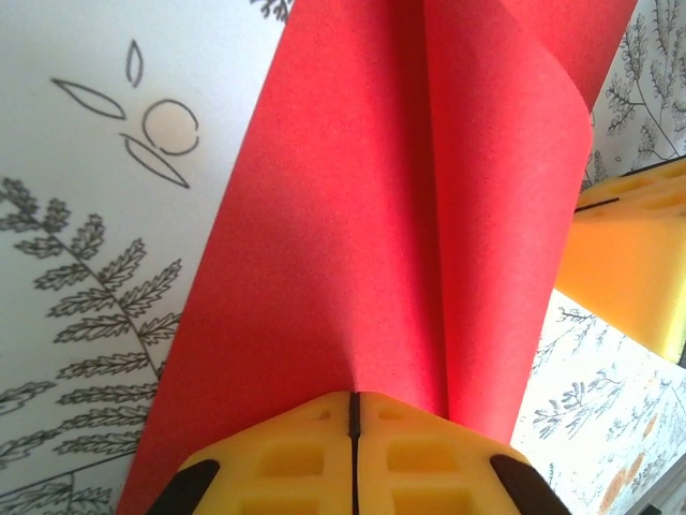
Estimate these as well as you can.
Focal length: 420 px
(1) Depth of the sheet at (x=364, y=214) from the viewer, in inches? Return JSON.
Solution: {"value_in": 3.1}
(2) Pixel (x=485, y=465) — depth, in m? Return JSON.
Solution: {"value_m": 0.061}
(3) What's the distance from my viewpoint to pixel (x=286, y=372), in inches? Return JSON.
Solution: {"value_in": 3.1}
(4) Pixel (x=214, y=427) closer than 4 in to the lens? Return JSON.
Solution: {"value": true}
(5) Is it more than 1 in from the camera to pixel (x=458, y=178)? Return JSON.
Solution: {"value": true}
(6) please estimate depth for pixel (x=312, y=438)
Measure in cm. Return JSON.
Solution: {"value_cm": 7.1}
